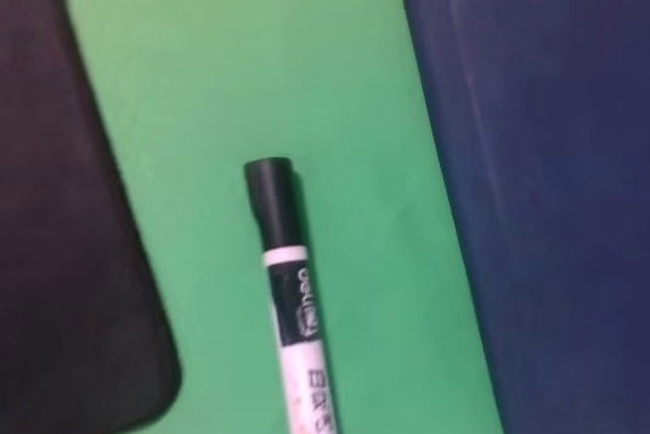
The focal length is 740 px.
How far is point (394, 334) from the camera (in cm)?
26.2
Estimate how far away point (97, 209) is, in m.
0.257
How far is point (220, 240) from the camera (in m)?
0.263
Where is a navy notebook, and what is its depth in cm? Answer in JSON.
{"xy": [605, 128], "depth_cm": 25.6}
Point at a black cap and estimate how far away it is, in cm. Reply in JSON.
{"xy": [269, 175], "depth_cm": 25.2}
